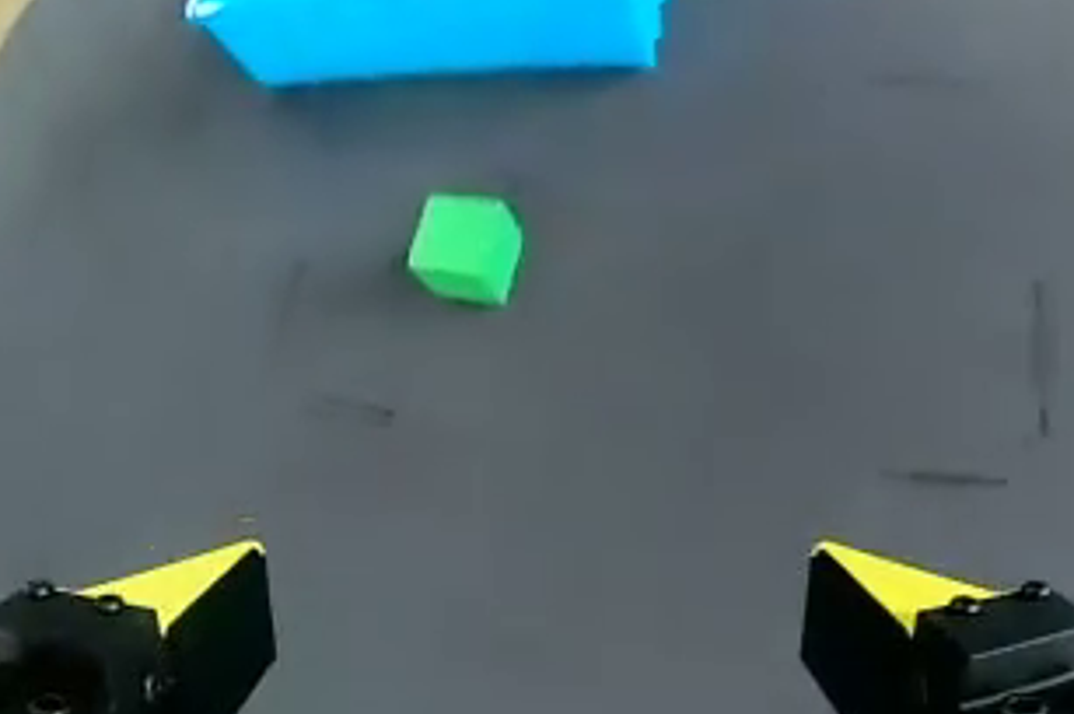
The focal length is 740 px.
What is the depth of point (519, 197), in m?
0.30
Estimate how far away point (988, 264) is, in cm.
24.1
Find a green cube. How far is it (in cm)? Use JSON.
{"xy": [467, 253], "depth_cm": 26.7}
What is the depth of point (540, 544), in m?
0.25
